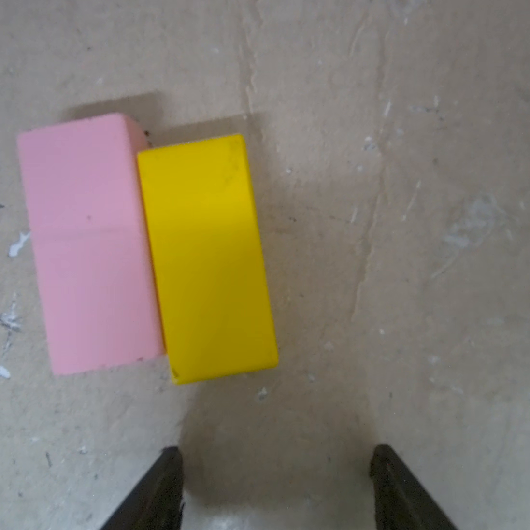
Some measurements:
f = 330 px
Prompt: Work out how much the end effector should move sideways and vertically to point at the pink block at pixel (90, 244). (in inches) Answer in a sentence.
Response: Adjust 1.9 inches to the left and 2.2 inches up.

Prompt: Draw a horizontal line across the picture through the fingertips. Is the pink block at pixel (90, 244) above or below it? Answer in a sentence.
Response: In the picture, the pink block at pixel (90, 244) is above the fingertips.

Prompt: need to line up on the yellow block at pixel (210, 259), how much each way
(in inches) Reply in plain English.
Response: 0.6 inches to the left and 2.1 inches up to line up with the yellow block at pixel (210, 259).

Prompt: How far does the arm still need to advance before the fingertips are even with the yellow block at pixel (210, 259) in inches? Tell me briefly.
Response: 0.7 inches more.

